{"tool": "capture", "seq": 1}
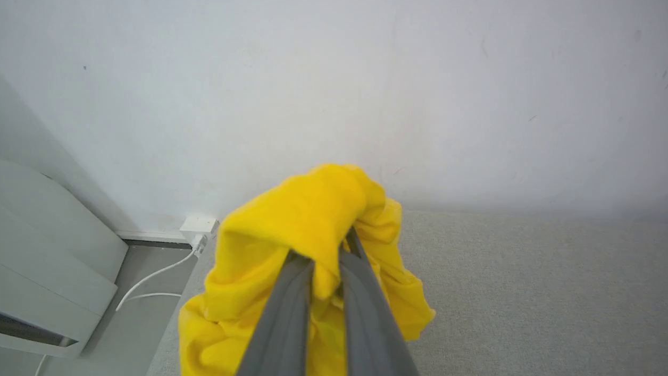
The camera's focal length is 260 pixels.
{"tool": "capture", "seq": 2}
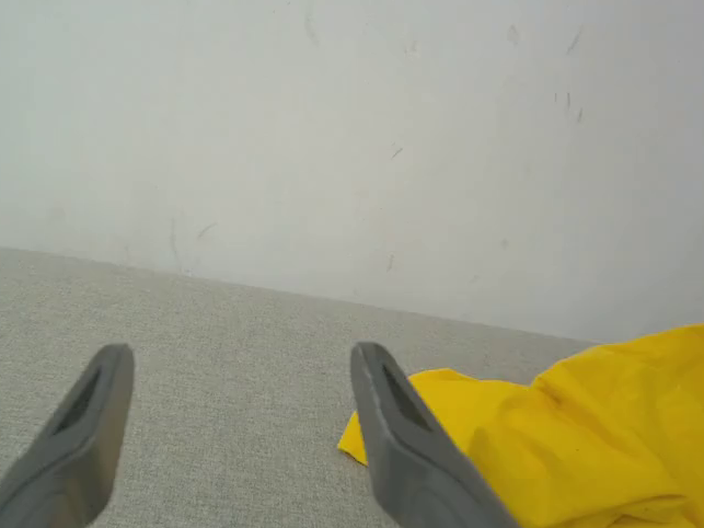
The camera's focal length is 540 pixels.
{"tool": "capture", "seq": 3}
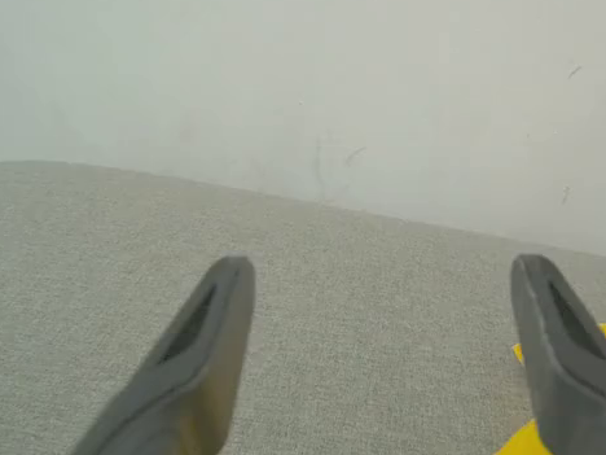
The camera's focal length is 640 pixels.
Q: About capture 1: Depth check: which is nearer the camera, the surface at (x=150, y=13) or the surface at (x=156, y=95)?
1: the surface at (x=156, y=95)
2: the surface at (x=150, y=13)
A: 2: the surface at (x=150, y=13)
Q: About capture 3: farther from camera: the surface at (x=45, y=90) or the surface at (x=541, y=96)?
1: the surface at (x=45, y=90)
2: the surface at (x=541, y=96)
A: 1: the surface at (x=45, y=90)
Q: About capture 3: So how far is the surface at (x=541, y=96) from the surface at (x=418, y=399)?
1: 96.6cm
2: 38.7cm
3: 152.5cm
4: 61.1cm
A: 2: 38.7cm
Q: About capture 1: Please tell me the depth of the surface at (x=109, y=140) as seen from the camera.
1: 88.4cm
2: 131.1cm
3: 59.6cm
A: 3: 59.6cm
